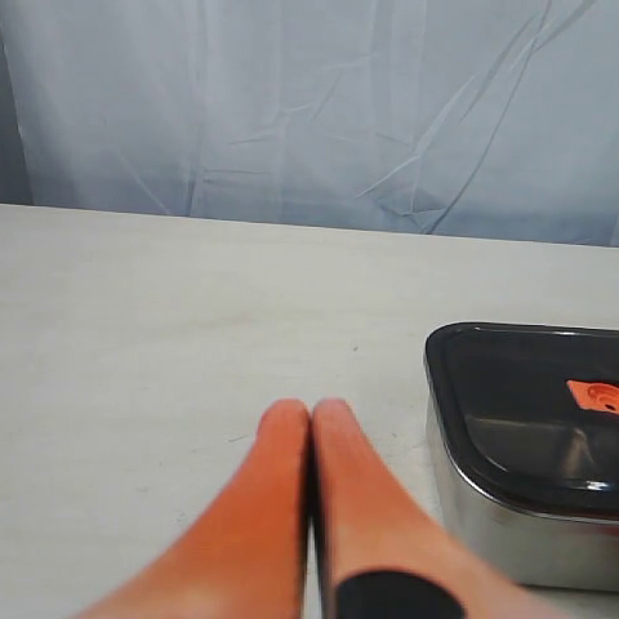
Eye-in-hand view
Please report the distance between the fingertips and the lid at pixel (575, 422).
Roughly 0.246 metres

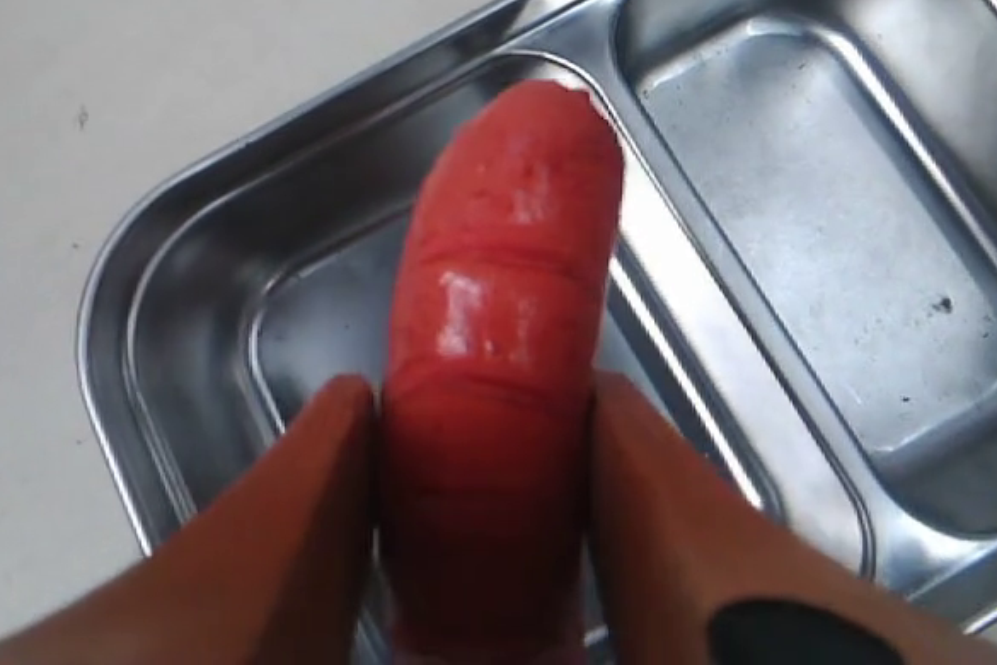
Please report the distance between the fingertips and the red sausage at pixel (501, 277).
Roughly 0.028 metres

